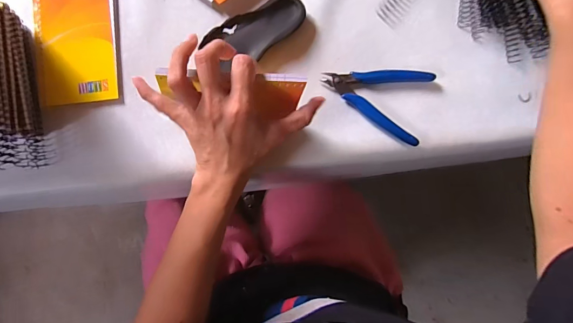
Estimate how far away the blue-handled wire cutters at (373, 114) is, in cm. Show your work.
Edges: (321, 80), (435, 80)
Real size ≈ 12.7 cm
Size in the image = 435 - 321 = 114 px
Focal length ≈ 350 px
Depth = focal length * real size / size in the image = 350 * 12.7 / 114 = 39.0 cm
